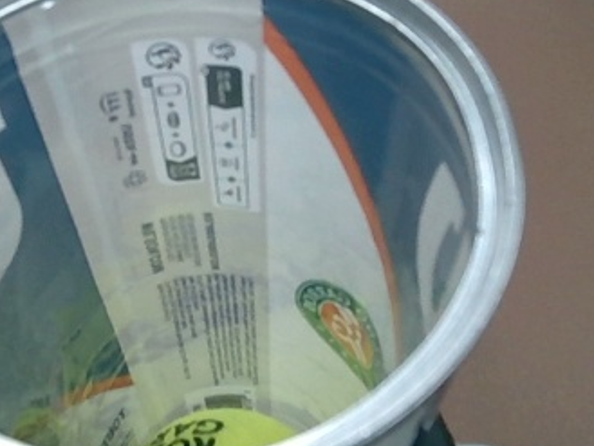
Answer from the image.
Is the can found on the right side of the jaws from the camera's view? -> Nope.
